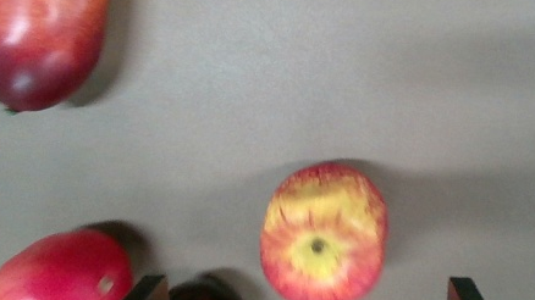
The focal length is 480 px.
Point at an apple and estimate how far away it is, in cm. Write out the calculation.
Pixel: (324, 234)
Opposite edges: (262, 227), (385, 244)
Span in the image = sqrt((385 - 262)**2 + (244 - 227)**2) = 124 px
Actual span ~ 6.2 cm
Depth = focal length * actual span / span in the image = 480 * 6.2 / 124 = 24.0 cm
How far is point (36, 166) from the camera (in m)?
0.317
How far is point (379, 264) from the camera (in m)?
0.238
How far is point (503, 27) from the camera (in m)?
0.267
